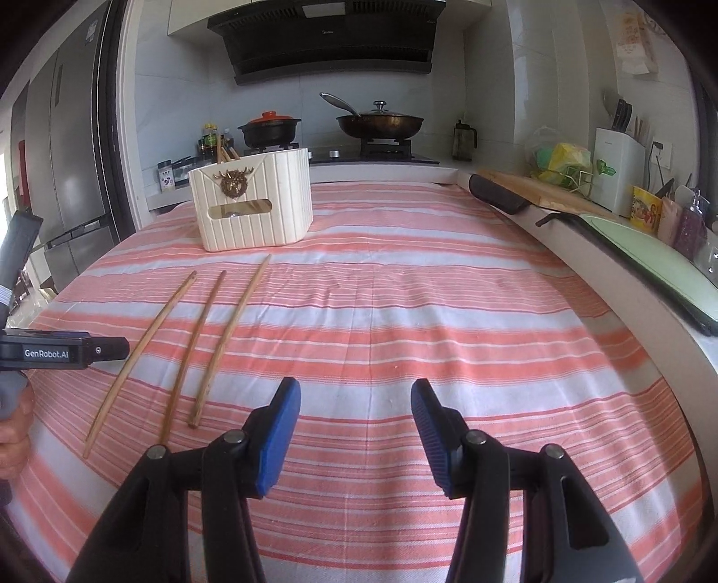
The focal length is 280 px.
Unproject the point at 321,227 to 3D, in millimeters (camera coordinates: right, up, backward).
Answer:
(-50, 124, -396)

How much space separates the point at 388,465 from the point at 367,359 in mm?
78

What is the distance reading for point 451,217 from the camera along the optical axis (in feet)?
1.44

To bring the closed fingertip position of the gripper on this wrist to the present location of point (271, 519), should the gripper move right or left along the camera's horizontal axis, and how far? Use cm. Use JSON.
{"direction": "left", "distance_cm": 4.0}

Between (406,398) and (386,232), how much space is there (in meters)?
0.27

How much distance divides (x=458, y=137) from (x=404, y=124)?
0.38 meters

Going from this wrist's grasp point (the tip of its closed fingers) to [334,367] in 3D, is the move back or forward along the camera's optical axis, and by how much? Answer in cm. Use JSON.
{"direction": "forward", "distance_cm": 5.1}

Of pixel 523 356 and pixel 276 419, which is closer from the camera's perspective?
pixel 276 419

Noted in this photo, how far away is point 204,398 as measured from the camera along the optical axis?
0.509 ft

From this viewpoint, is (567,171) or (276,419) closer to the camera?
(276,419)

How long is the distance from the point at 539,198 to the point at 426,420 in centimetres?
40.7

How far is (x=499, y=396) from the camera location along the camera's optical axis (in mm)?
151

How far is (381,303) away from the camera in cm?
23.7

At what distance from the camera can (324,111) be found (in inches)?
40.52

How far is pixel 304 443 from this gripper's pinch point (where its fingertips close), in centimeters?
4.5

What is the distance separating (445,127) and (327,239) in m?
1.13

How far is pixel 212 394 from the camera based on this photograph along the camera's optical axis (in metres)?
0.16

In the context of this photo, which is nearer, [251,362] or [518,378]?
[518,378]

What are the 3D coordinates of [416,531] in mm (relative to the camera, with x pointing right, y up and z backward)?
(27, -97, -90)

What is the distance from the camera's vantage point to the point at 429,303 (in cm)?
23.3

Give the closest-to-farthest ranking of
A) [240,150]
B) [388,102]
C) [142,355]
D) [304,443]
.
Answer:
[304,443], [142,355], [388,102], [240,150]

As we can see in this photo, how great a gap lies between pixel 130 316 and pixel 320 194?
0.48 m

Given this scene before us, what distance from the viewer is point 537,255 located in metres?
0.32

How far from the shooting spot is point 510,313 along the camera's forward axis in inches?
8.64

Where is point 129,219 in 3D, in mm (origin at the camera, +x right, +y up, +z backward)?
(-784, 316, -681)

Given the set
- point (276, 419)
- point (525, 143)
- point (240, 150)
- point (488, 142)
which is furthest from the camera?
point (240, 150)

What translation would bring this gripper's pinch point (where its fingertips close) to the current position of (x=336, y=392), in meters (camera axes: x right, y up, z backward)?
(-0.012, -0.014, -0.035)
